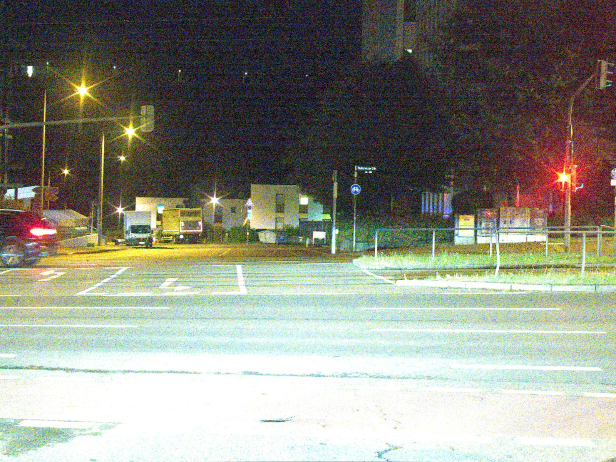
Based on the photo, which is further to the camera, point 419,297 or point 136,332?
point 419,297

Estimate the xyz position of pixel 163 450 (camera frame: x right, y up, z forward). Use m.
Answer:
(-0.94, -1.42, 8.58)

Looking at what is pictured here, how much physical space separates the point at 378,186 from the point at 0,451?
50658 mm

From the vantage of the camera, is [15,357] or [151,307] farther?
[151,307]

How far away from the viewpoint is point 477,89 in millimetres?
52217

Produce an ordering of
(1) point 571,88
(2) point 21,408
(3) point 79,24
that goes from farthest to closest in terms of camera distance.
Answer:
1. (1) point 571,88
2. (3) point 79,24
3. (2) point 21,408

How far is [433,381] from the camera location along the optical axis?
41.0 ft

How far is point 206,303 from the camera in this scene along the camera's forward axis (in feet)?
70.9

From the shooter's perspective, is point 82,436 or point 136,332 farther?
point 136,332

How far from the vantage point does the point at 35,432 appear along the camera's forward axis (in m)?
9.17

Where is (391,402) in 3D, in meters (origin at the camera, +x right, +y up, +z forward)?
(0.69, -1.41, 10.90)

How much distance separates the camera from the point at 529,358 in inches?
565

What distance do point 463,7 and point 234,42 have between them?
3388 cm

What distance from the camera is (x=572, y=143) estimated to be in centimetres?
5151

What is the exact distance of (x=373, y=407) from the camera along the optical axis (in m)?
10.7

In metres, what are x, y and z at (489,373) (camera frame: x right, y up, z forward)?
(1.80, -1.40, 13.05)

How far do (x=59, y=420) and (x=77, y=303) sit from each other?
39.9 ft

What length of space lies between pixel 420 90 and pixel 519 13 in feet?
27.2

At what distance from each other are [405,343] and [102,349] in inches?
141

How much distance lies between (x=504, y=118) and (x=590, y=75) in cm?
366

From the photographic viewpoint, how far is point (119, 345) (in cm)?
1510

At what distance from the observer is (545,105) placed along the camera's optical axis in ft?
173

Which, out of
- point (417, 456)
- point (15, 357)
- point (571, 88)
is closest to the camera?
point (417, 456)
